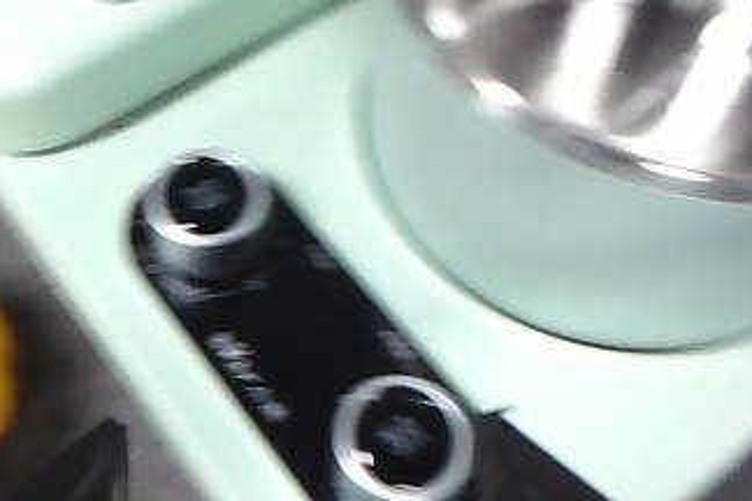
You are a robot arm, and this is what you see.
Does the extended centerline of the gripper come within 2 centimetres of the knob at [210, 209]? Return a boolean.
False
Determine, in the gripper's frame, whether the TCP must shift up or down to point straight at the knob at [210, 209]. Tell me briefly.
Go down.
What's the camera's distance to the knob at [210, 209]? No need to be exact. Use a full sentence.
Measured from the camera, the knob at [210, 209] is 29 centimetres away.
